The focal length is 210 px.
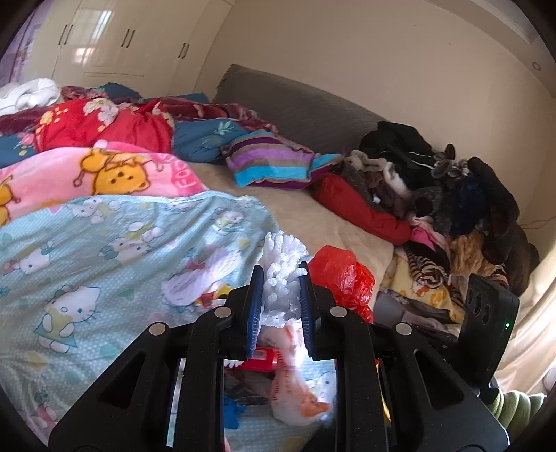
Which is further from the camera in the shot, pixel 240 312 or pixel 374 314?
pixel 374 314

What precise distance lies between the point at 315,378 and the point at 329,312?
26.7 centimetres

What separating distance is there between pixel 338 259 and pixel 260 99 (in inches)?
74.23

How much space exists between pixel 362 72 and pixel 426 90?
1.887 feet

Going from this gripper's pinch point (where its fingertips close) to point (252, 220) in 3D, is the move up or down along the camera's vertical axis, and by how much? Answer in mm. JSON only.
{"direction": "up", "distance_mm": 36}

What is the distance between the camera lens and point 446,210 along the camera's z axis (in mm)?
755

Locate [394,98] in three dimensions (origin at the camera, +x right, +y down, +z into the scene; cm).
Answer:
(94.7, -99.6, 133.4)

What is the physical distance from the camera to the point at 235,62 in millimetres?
1985

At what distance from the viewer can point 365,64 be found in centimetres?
135.9

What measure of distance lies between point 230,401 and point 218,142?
2.888 feet

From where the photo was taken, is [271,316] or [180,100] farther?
[180,100]

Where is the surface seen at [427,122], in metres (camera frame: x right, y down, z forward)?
(1.183, -0.784, 1.247)

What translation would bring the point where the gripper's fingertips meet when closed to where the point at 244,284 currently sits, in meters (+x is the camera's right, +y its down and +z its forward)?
(-0.060, 0.079, 0.242)

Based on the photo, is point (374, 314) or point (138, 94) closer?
point (374, 314)

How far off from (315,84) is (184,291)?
1967 millimetres

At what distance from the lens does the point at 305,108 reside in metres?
1.529

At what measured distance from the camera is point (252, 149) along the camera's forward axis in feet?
2.497

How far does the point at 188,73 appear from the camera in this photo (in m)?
2.150

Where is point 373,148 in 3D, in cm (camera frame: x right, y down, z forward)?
(52.3, -40.1, 104.1)

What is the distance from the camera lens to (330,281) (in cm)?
17.0

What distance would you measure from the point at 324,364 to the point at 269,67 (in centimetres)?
238.3

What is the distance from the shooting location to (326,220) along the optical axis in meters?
0.801

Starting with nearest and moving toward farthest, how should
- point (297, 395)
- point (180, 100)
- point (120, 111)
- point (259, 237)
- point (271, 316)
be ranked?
1. point (271, 316)
2. point (297, 395)
3. point (259, 237)
4. point (120, 111)
5. point (180, 100)

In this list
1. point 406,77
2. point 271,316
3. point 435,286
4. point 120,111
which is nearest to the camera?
point 271,316

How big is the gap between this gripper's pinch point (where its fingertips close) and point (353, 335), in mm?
73

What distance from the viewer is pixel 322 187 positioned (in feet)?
2.969

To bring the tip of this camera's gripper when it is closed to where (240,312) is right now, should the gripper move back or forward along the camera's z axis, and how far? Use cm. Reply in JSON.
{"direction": "back", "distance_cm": 5.2}
